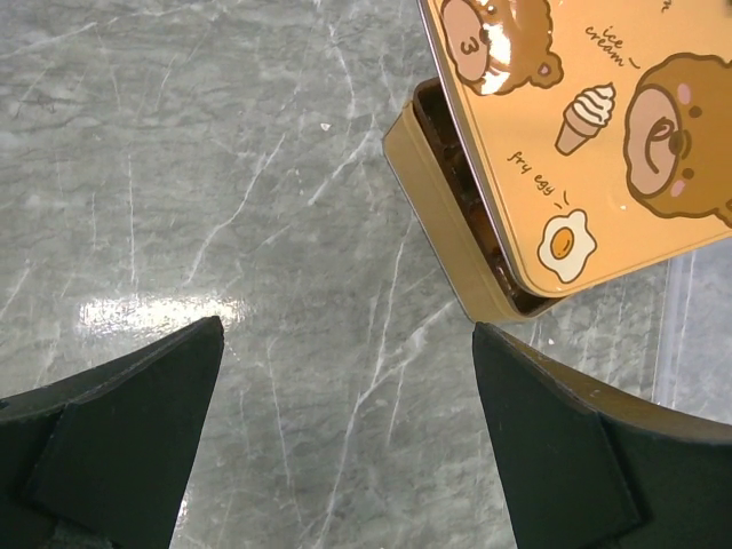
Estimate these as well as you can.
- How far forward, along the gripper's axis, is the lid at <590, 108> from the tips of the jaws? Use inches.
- 4.7 in.
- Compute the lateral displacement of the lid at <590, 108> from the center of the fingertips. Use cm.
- Right 11.4 cm.
